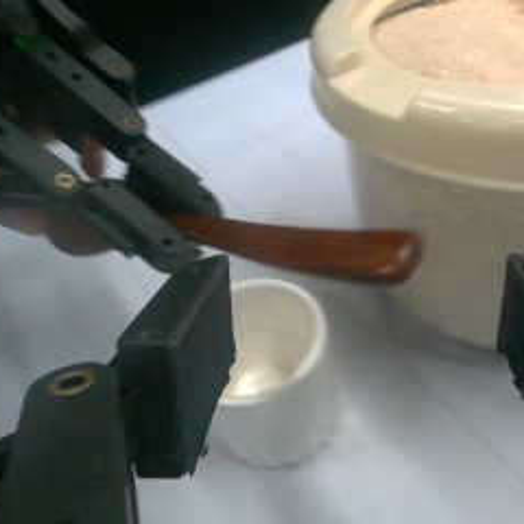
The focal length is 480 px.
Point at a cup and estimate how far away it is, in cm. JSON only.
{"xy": [276, 420], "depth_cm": 18.8}
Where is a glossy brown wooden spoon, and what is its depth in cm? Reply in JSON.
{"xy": [239, 236], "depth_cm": 15.4}
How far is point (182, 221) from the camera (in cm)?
17.1
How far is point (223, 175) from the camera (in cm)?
41.0
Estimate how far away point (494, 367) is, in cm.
24.6
